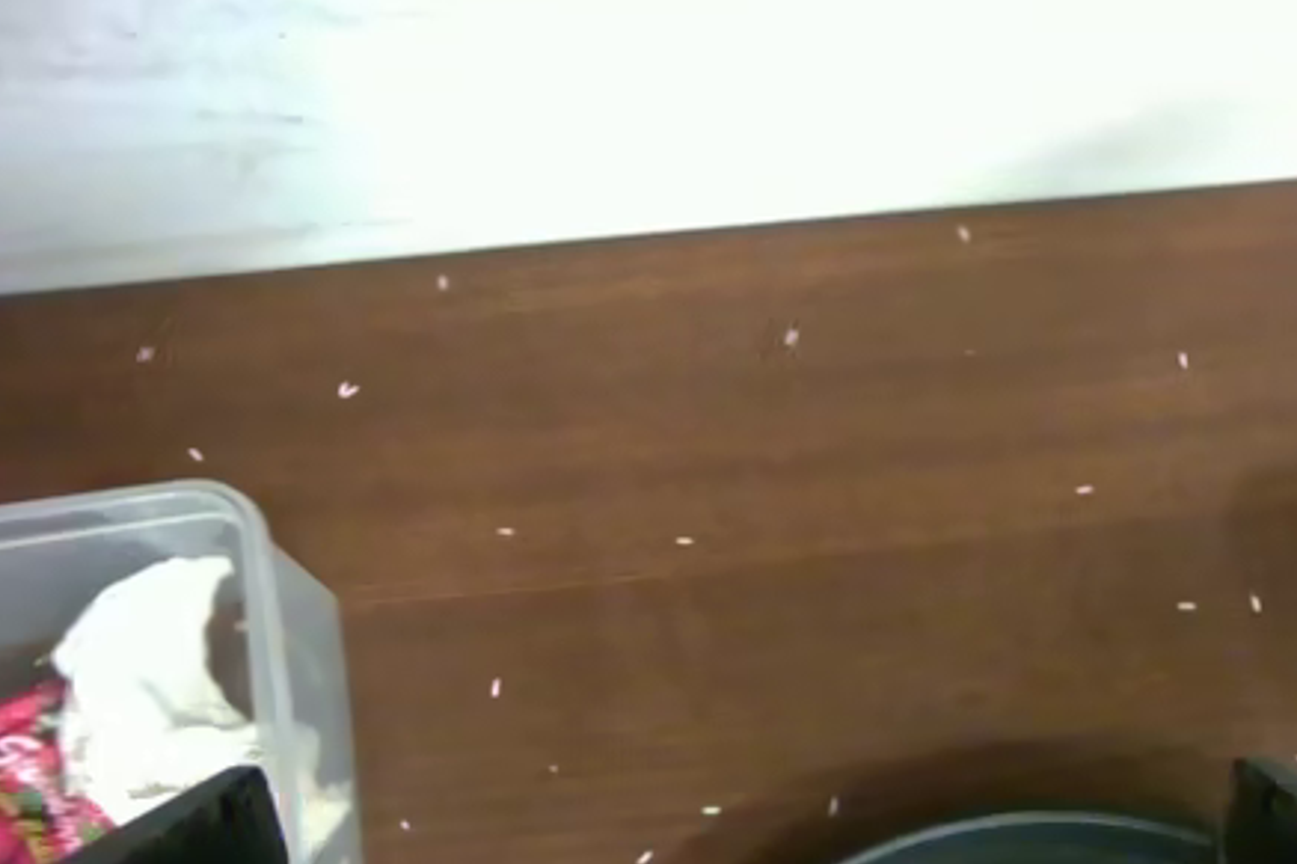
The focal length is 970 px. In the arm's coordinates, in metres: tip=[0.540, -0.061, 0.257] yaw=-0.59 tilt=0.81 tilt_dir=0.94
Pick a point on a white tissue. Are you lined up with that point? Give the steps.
White tissue: at (155, 675)
Where the gripper would land, going straight down: (720, 823)
Offset right in the image ≈ -0.178 m
Offset up in the image ≈ 0.042 m
Image right, in the arm's axes = (cos(yaw), sin(yaw)) = (cos(-0.59), sin(-0.59)) = (0.831, -0.556)
Image up, in the arm's axes = (-sin(yaw), cos(yaw)) = (0.556, 0.831)
Move = offset right · image right + offset up · image up = -0.178 · (0.831, -0.556) + 0.042 · (0.556, 0.831) = (-0.125, 0.134) m
New position = tip + move = (0.540, -0.061) + (-0.125, 0.134) = (0.415, 0.073) m
Length of the move = √((-0.125)² + 0.134²) = 0.183 m
Lined up (within 0.02 m)? 0.183 ≥ 0.02, so no
